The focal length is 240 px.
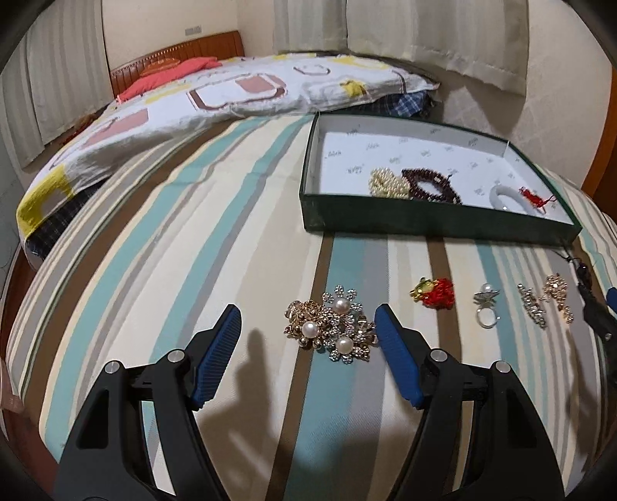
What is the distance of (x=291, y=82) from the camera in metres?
0.57

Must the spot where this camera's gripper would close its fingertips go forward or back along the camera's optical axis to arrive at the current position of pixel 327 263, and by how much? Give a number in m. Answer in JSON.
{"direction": "forward", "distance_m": 0.033}

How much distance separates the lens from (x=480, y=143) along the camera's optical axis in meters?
0.28

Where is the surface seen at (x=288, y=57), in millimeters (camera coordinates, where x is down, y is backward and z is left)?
(-1140, -1070, 121)

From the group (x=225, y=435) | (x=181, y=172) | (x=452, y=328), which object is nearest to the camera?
(x=225, y=435)

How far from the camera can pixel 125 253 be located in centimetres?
17.8

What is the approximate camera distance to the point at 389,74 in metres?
0.65

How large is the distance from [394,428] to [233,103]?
61.6 cm

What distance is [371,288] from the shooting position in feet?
0.49

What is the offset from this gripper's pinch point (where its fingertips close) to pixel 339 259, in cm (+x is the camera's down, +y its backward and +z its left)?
(-2.8, -3.5, -2.2)

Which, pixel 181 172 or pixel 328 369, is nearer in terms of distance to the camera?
pixel 328 369

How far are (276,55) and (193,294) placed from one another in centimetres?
177.2

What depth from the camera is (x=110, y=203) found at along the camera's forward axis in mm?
245

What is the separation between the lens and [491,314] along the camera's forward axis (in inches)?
4.94

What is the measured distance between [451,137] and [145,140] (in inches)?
22.62

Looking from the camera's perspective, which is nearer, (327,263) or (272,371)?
(272,371)

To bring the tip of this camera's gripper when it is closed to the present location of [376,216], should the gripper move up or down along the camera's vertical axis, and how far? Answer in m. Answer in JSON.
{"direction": "up", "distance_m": 0.058}

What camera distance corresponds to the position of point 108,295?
0.15m

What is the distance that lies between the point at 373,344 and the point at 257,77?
2.432 feet

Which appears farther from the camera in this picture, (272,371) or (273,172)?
(273,172)

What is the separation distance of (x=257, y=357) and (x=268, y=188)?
0.16 meters

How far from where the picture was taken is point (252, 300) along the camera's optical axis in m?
0.15

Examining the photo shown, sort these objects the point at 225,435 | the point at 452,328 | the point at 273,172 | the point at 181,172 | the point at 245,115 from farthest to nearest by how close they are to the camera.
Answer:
the point at 245,115
the point at 181,172
the point at 273,172
the point at 452,328
the point at 225,435

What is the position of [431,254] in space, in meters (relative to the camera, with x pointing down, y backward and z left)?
(0.005, -0.164, -0.093)

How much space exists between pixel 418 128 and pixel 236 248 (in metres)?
0.30

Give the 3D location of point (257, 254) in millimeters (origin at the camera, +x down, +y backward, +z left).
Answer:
(4, -171, 37)

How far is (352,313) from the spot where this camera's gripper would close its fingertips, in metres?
0.03
